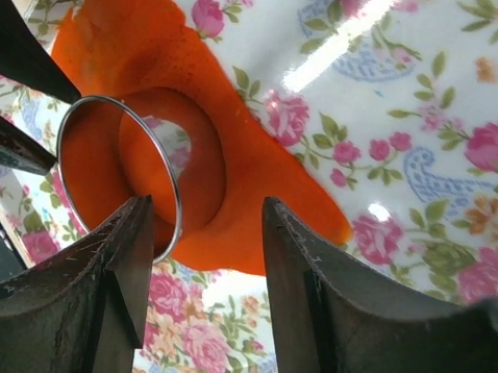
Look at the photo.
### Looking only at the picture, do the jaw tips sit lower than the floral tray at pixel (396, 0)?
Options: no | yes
yes

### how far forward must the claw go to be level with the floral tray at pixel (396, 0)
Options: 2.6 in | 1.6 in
1.6 in

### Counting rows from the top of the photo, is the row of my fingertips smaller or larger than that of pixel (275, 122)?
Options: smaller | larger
larger

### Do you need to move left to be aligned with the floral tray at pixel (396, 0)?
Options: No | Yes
No

